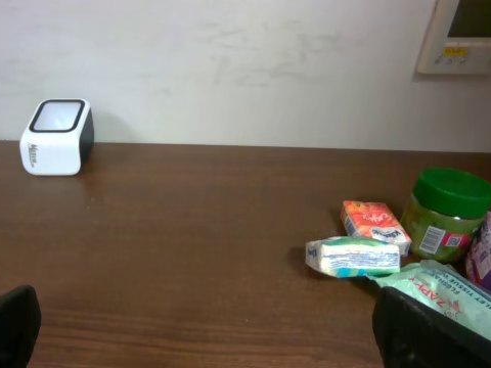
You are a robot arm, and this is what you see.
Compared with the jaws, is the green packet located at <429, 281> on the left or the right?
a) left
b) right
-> b
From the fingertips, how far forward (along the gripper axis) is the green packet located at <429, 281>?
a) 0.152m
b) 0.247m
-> a
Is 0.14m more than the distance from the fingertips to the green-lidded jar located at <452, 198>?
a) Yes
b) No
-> b
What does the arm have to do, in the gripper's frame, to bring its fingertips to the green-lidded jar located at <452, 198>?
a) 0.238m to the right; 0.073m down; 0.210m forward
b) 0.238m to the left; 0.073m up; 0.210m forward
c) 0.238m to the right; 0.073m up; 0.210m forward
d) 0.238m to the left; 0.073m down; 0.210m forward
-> a
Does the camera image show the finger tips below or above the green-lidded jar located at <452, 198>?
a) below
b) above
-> a
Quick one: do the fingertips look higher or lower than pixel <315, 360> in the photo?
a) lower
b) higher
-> b
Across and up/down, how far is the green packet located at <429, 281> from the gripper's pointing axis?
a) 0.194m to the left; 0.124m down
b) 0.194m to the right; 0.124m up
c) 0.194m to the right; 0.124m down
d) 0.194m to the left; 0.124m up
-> c
